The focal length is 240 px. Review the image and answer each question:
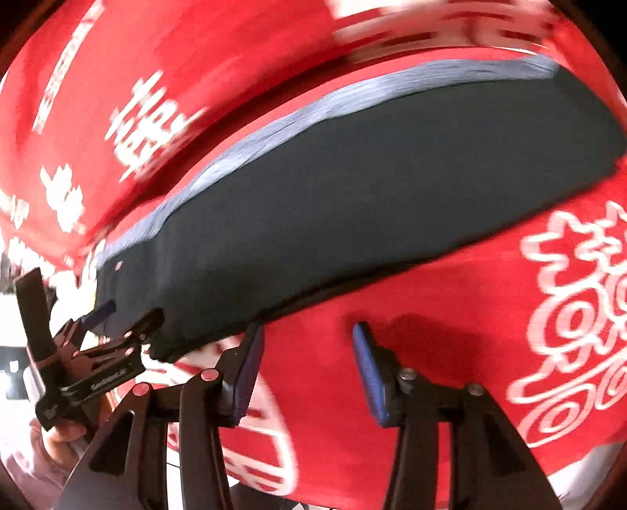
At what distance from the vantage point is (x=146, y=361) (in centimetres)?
24.3

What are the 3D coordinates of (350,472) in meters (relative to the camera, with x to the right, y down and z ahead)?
(0.030, 0.142, 0.119)

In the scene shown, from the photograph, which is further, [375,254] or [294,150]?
[294,150]

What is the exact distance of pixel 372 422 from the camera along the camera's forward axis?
0.124 meters

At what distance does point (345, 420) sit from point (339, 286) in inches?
3.52

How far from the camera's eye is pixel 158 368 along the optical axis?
0.231 metres

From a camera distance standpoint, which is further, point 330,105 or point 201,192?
point 201,192

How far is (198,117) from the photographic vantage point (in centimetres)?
24.0

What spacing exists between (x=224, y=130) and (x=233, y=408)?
321 mm

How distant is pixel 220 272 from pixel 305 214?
0.289ft

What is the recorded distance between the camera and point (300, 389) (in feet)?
0.486

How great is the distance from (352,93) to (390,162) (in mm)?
79

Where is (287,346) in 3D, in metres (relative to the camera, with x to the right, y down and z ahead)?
(-0.014, 0.055, 0.160)

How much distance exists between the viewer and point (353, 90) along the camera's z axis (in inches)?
6.45

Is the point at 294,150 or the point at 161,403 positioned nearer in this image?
the point at 161,403

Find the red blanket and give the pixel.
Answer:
(510, 314)

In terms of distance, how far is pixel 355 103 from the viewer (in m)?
0.164

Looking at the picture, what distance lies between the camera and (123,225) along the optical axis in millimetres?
402

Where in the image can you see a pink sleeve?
(33, 472)

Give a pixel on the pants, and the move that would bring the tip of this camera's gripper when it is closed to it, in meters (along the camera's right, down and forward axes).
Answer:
(372,196), offset (0.042, -0.083, 0.022)
